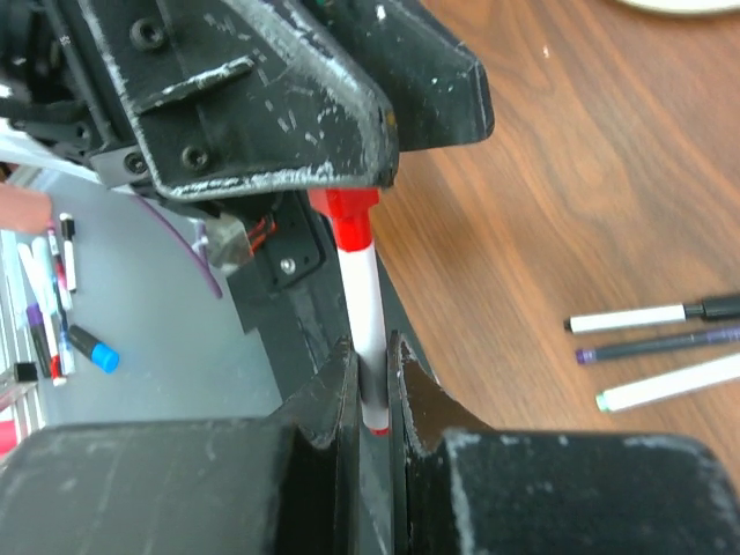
Estimate, in the real 3D scene, the distance from pixel (709, 60) to pixel (449, 183).
(1) 556 millimetres
(2) 959 millimetres
(3) 187 millimetres
(4) 323 millimetres
3
Depth of pixel (449, 183) from the viewer?
(1) 372 millimetres
(2) 172 millimetres
1
pixel (494, 421) further from lens than pixel (331, 90)
(1) Yes
(2) No
1
What distance is pixel (64, 323) from the camera at?
(1) 4063 millimetres
(2) 1132 millimetres
(3) 598 millimetres
(4) 2145 millimetres
3
Distance of pixel (545, 343) from the lens?
(1) 207 millimetres
(2) 132 millimetres
(3) 324 millimetres
(4) 508 millimetres
3
Estimate the true distance between pixel (64, 323) and pixel (607, 275).
(1) 1118 millimetres
(2) 216 millimetres
(3) 646 millimetres
(4) 373 millimetres
3
For this image, determine the depth of pixel (709, 60).
(1) 292 millimetres
(2) 45 millimetres
(3) 156 millimetres
(4) 84 millimetres
1
